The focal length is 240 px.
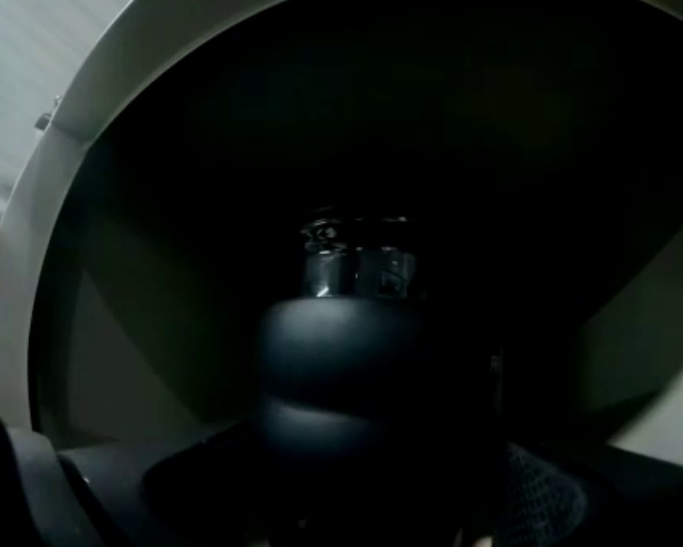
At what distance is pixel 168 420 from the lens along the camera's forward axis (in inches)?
5.32

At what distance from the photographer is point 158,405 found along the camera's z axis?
0.434 ft

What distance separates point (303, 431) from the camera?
0.076 meters

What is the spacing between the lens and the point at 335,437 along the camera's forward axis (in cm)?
7.0
